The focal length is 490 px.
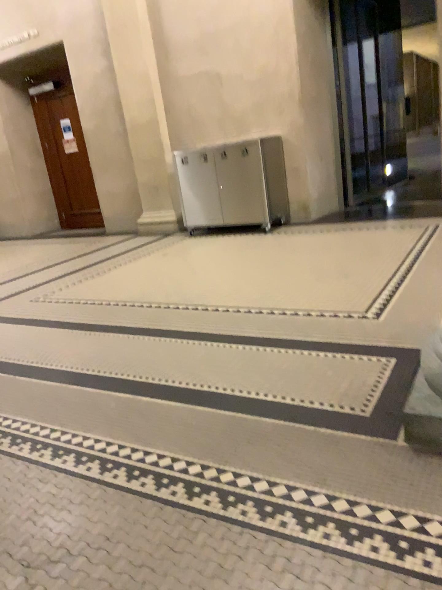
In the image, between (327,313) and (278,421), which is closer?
(278,421)

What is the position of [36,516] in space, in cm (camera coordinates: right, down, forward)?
(-57, 71, 153)

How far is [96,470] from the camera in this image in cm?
172

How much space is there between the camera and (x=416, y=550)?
120 cm

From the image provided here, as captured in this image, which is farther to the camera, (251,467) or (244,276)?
(244,276)

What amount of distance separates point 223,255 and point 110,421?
2.88 m

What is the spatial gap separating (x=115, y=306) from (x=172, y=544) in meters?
2.41

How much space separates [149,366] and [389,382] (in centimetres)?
116

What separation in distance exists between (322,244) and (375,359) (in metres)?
2.59

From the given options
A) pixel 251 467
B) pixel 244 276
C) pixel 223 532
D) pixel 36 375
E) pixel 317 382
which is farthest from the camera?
pixel 244 276

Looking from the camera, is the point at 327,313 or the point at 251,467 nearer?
the point at 251,467

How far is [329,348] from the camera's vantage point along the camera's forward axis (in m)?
2.39

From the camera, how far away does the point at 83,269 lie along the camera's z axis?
16.3 ft

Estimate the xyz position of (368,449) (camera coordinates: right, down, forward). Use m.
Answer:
(0.49, 0.53, 1.61)

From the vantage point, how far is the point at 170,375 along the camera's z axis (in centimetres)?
235

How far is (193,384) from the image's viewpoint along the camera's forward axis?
7.30 feet

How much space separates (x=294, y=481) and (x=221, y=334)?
1.34 meters

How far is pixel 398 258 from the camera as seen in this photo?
3785mm

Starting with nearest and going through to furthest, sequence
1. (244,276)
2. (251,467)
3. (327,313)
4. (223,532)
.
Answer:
1. (223,532)
2. (251,467)
3. (327,313)
4. (244,276)

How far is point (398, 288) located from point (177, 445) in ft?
6.29

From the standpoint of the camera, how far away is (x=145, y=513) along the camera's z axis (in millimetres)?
1476

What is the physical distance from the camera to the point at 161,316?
3250 millimetres

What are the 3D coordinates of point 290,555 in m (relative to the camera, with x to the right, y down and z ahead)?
(0.18, 0.67, 1.24)
